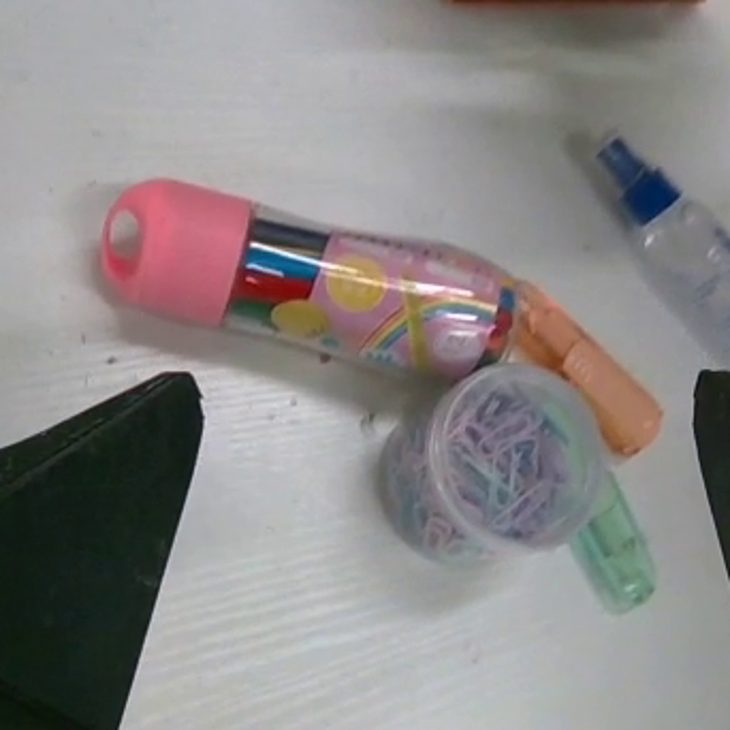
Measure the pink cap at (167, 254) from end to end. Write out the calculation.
Real span ≈ 4.0 cm
Edge pixels: (152, 309), (188, 184)
Span in the image = √((188 − 152)² + (309 − 184)²) = 130 px
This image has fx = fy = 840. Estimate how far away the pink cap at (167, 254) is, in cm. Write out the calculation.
Distance = focal length × real span ÷ span in the image = 840 × 4.0 ÷ 130 = 25.8 cm
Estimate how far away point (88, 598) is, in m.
0.109
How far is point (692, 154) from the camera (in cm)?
41.6
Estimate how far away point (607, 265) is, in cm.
36.8
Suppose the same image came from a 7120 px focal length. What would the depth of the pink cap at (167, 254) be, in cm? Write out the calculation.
Distance = focal length × real span ÷ span in the image = 7120 × 4.0 ÷ 130 = 219.1 cm
